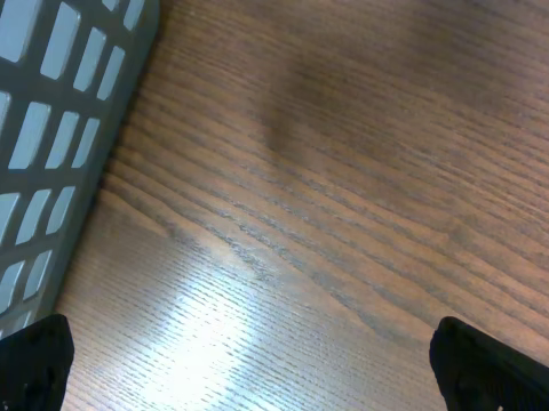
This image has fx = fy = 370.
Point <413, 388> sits 22.5 cm from the camera.
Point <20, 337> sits 7.4 cm from the camera.
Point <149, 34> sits 21.9 cm from the camera.
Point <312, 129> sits 22.2 cm from the camera.
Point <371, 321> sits 22.5 cm from the camera.
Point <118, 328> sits 23.8 cm from the camera.
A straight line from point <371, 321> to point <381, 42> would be 16.3 cm long.
